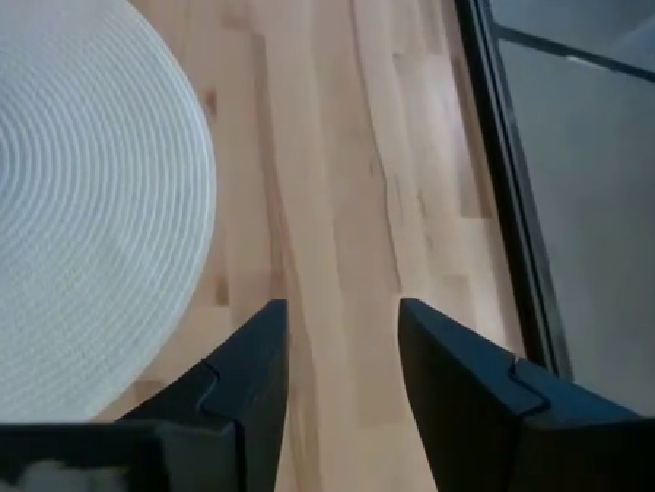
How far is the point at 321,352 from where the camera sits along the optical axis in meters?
0.346

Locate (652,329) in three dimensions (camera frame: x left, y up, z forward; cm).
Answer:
(-131.8, -33.7, 196.6)

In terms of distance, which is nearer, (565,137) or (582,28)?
(565,137)

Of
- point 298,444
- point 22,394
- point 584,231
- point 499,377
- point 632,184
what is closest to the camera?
point 499,377

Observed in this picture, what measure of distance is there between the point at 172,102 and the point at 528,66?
2.070 m

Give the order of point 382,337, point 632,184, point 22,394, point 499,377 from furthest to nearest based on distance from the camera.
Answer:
point 632,184 → point 382,337 → point 22,394 → point 499,377

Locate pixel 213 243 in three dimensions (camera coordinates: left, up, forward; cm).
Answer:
(7.9, 0.2, 32.8)

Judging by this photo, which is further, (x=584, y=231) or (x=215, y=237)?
(x=584, y=231)

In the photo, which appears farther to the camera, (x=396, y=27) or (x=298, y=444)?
(x=396, y=27)

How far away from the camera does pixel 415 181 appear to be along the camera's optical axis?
428mm

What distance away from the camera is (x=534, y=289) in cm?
44.1

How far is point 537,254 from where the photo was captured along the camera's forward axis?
454 millimetres

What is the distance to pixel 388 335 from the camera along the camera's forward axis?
14.80 inches

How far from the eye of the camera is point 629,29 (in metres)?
2.511

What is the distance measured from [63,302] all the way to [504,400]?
27.8cm

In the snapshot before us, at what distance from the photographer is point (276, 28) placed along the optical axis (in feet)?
1.312

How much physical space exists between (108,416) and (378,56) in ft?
1.221

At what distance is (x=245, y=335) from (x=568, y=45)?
8.481 ft

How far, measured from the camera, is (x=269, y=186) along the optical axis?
0.360m

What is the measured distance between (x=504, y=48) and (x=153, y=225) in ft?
6.734

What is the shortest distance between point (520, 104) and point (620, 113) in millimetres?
675

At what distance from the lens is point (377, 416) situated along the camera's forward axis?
35.4 centimetres

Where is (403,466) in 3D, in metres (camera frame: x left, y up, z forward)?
(-0.056, -0.163, 0.353)
